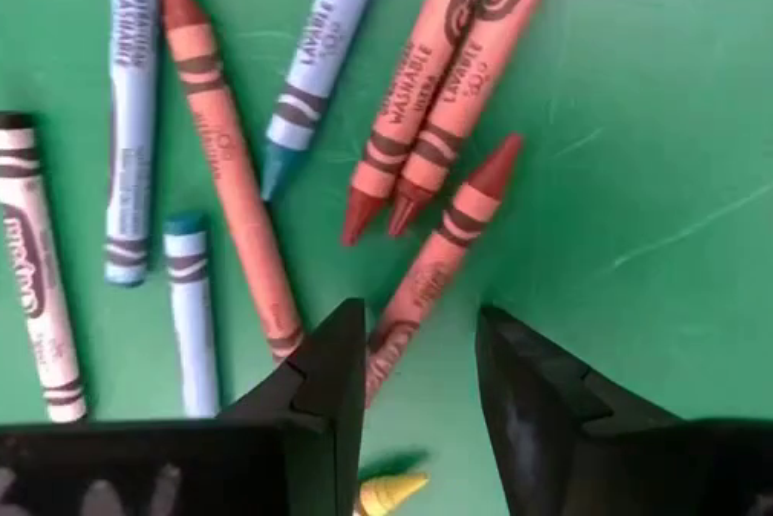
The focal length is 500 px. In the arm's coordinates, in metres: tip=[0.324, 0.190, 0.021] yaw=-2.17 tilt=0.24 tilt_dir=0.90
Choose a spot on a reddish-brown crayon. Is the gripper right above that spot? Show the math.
Reddish-brown crayon: pixel (446, 256)
Spot straight below the gripper: (424, 327)
Error right in the picture: about 0.003 m
Error up in the picture: about 0.018 m
Picture right, in the arm's axes = (cos(yaw), sin(yaw)) = (cos(-2.17), sin(-2.17)) = (-0.564, -0.826)
Picture up, in the arm's axes = (-sin(yaw), cos(yaw)) = (0.826, -0.564)
Move = error right * picture right + error up * picture up = 0.003 * (-0.564, -0.826) + 0.018 * (0.826, -0.564) = (0.013, -0.013) m
New position = tip + move = (0.324, 0.190) + (0.013, -0.013) = (0.337, 0.177) m
Length of the move = sqrt(0.013^2 + (-0.013)^2) = 0.018 m
Lined up (within 0.02 m)? 0.018 < 0.02, so yes
